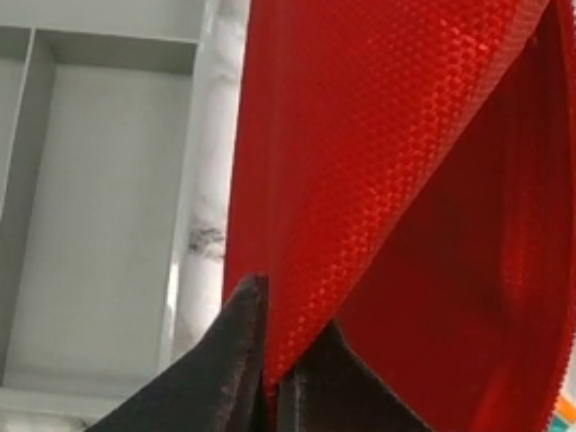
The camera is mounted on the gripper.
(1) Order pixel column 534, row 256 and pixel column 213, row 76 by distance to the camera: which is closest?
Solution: pixel column 534, row 256
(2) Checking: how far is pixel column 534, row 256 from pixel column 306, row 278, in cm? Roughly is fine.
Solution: about 6 centimetres
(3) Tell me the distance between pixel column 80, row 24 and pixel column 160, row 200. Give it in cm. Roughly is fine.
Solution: about 9 centimetres
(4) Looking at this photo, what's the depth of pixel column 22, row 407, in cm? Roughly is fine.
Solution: about 31 centimetres
